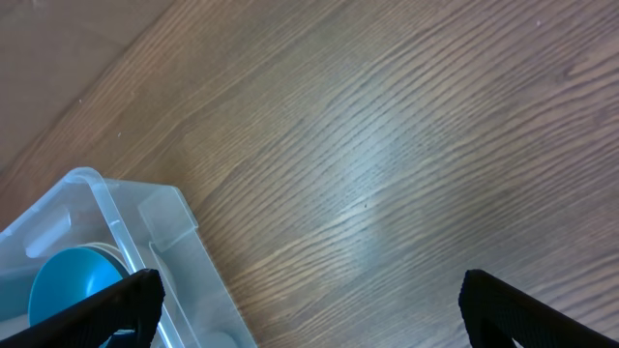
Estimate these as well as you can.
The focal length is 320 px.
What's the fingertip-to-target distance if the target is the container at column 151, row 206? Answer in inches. 15.9 inches.
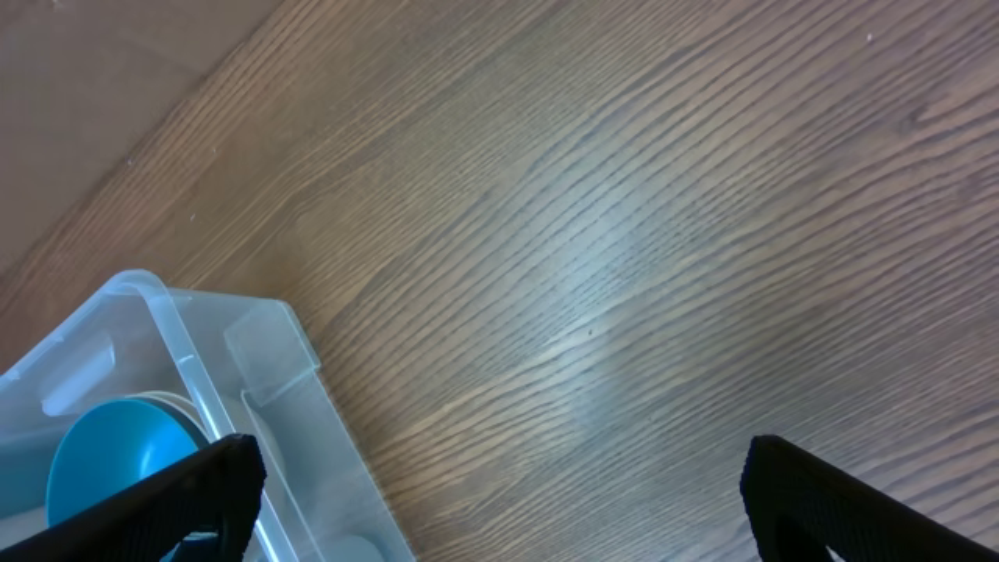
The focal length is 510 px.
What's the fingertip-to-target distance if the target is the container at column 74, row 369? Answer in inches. 16.3 inches.
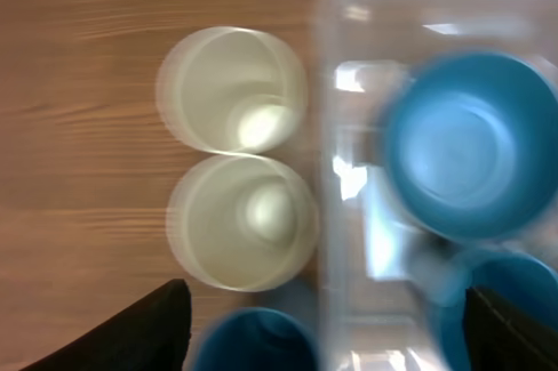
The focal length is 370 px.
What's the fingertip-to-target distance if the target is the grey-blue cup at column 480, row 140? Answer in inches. 12.8 inches.
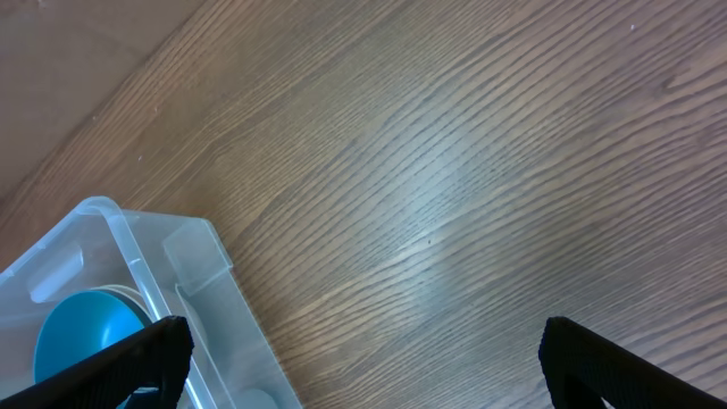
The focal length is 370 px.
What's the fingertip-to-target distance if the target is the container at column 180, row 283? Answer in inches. 15.4 inches.
